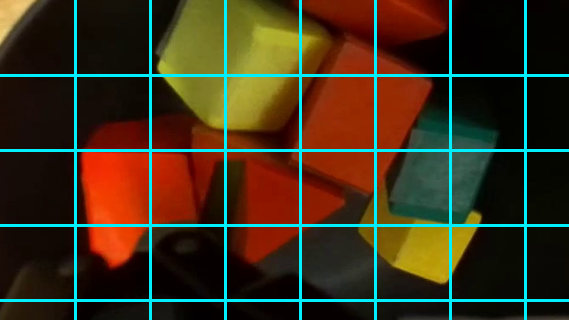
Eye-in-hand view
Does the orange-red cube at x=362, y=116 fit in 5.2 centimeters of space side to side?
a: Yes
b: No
a
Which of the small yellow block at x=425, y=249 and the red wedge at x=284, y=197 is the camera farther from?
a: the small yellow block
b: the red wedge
a
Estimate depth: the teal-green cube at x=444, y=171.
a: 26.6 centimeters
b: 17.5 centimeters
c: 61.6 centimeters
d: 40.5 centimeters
b
